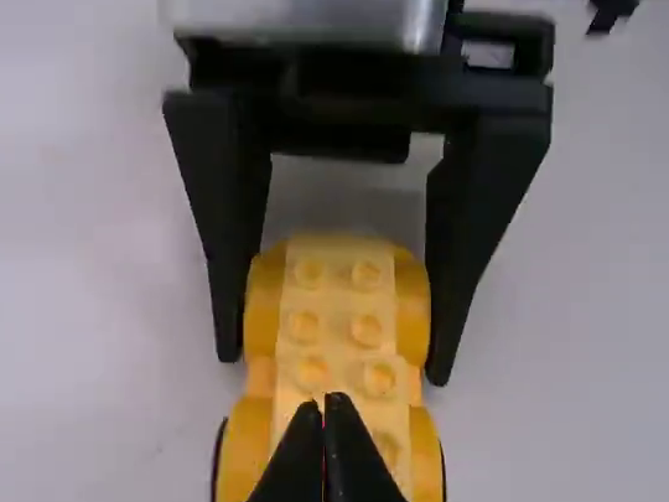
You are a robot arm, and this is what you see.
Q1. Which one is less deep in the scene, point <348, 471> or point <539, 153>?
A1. point <348, 471>

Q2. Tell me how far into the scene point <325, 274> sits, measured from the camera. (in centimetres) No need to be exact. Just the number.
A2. 14

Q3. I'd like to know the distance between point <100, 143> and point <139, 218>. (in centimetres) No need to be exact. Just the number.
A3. 5

